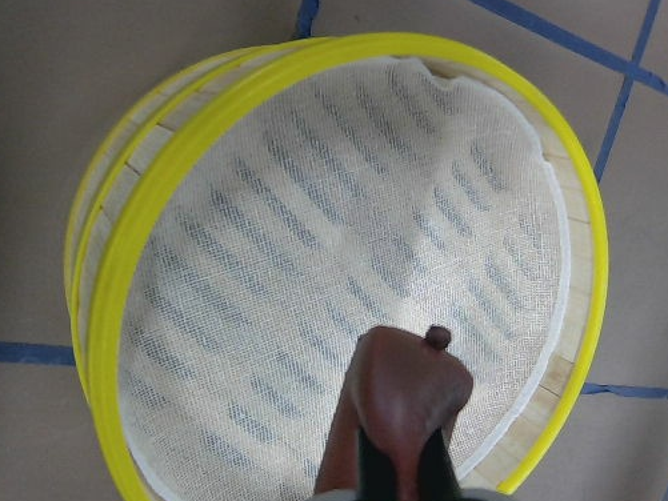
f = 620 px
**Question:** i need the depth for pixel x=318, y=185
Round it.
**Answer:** 24 centimetres

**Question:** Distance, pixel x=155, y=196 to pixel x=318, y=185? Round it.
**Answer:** 7 centimetres

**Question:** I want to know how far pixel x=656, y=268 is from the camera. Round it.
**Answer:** 49 centimetres

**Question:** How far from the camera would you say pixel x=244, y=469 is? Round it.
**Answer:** 25 centimetres

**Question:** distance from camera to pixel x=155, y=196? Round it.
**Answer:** 19 centimetres

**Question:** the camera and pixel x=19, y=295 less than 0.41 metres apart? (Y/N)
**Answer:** Y

